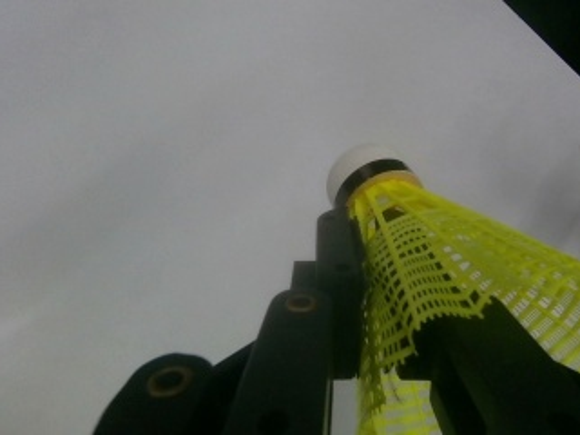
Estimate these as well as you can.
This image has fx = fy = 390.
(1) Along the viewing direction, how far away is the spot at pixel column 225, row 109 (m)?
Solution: 0.285 meters
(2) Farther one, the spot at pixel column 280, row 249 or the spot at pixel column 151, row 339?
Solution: the spot at pixel column 280, row 249
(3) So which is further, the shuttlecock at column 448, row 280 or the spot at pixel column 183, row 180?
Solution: the spot at pixel column 183, row 180
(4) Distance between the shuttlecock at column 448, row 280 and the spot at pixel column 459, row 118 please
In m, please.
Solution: 0.307 meters
